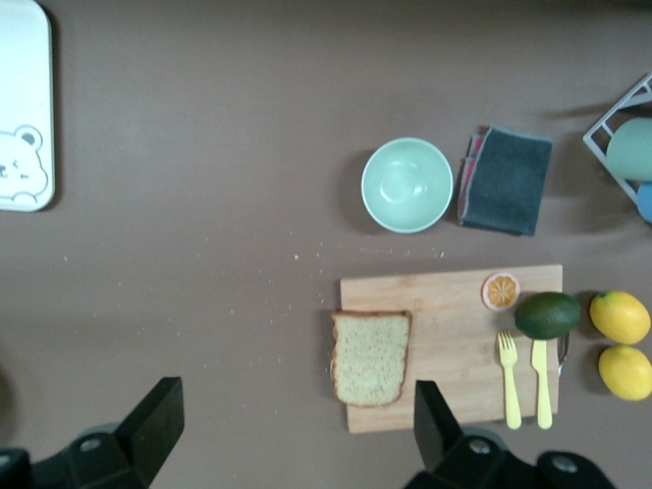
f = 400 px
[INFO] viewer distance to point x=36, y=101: 51.2 centimetres
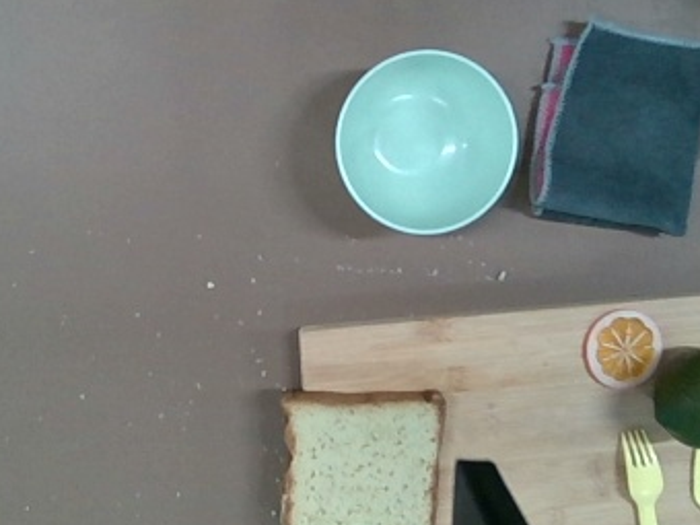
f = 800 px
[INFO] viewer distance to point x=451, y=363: 58.7 centimetres
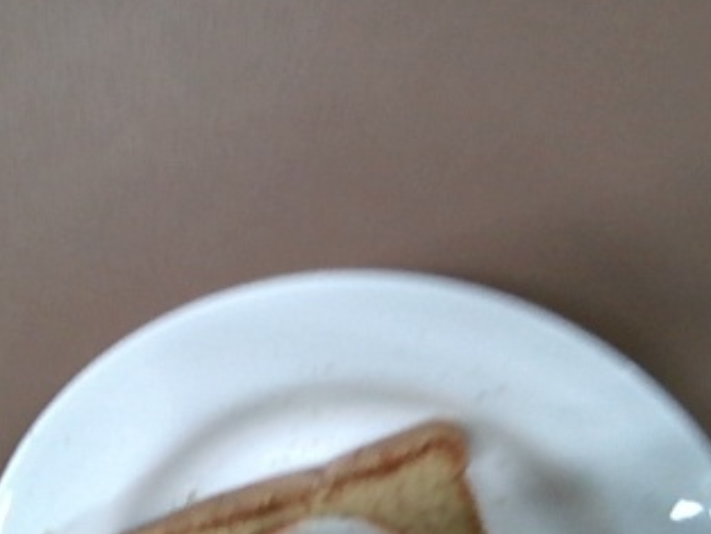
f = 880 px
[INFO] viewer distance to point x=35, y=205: 25.7 centimetres
